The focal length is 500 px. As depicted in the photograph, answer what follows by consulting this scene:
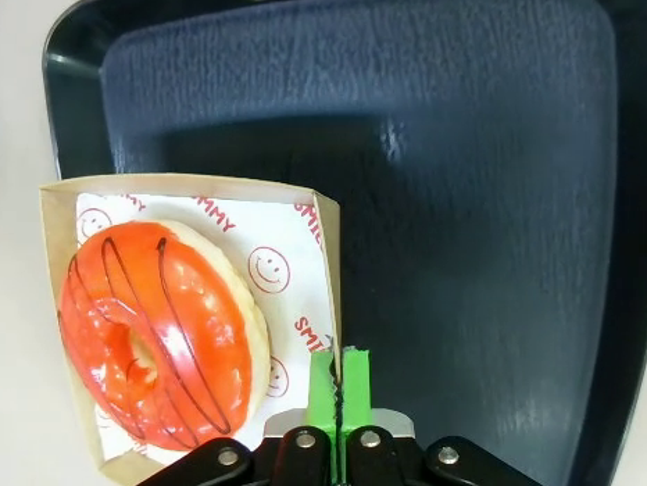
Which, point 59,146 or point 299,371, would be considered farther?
point 59,146

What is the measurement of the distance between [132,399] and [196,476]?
0.08 metres

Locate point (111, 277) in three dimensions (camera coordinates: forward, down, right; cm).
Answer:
(15.0, 1.1, -6.7)

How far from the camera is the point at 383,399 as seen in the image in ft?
0.86

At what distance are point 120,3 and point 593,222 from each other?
24.2 cm

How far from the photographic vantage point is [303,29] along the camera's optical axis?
8.23 inches

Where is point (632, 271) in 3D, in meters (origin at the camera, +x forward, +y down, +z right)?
(0.202, 0.013, 0.142)

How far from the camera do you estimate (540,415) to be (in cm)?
24.8

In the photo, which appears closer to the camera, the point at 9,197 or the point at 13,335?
the point at 9,197

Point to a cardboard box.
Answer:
[301,197]

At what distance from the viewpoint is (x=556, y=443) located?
252 millimetres

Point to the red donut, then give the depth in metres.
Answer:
[163,335], 0.146 metres

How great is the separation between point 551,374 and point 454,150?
0.13 metres

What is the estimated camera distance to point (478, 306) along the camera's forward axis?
0.23 m

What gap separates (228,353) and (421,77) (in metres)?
0.14

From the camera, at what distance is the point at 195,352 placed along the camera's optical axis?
0.14 metres

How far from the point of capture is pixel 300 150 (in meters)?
0.23

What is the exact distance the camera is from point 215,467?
0.306ft

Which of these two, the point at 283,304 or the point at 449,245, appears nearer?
the point at 283,304
